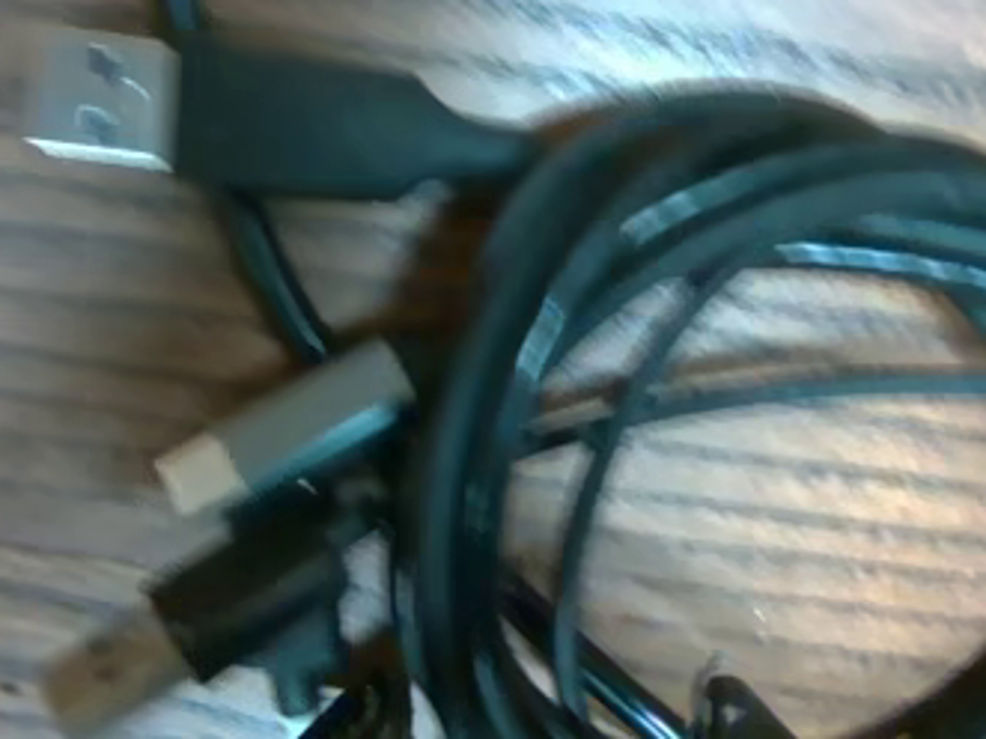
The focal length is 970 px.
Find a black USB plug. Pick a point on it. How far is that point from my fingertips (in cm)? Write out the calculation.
Where the fingertips would meet: at (555, 721), depth ≈ 9.5 cm
Black USB plug: at (254, 120), depth ≈ 10.3 cm
Ahead = object depth − fingertip depth = 10.3 − 9.5 = 0.8 cm
Right of the fingertips ≈ -3.2 cm
Down from the fingertips ≈ -6.1 cm
Straight-line distance = √(ahead² + right² + down²) = √(0.8² + (-3.2)² + (-6.1)²) = 6.9 cm
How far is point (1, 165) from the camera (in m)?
0.105
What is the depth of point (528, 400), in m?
0.111
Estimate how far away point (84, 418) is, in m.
0.112
